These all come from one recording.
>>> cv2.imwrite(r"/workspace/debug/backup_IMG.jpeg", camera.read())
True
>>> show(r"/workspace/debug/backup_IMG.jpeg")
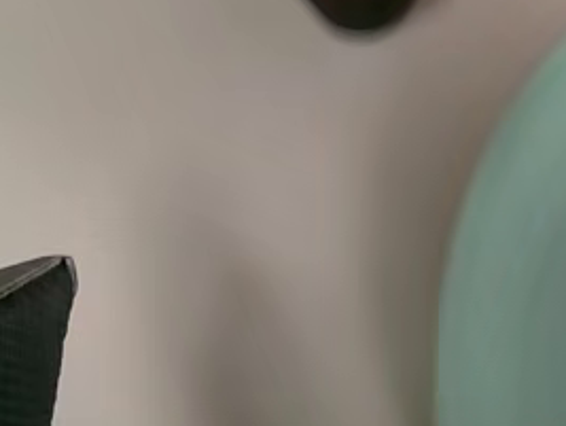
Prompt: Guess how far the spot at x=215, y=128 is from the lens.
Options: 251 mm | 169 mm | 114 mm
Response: 169 mm

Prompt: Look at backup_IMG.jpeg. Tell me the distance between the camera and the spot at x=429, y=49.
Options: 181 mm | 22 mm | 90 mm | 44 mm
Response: 181 mm

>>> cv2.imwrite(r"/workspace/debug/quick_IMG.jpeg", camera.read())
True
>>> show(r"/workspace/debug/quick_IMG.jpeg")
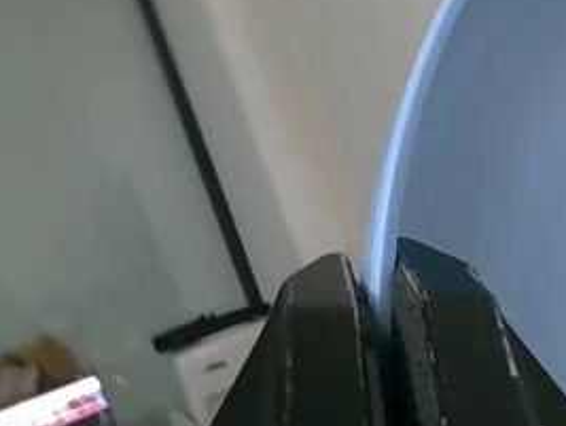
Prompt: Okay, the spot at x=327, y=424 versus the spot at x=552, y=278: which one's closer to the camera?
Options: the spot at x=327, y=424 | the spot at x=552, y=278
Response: the spot at x=327, y=424

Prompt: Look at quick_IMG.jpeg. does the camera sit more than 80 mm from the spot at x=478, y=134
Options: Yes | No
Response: Yes

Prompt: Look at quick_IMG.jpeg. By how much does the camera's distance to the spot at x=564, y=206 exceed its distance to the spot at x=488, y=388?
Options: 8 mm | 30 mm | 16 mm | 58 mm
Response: 58 mm

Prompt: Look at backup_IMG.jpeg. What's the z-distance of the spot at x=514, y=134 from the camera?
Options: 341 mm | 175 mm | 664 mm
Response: 175 mm

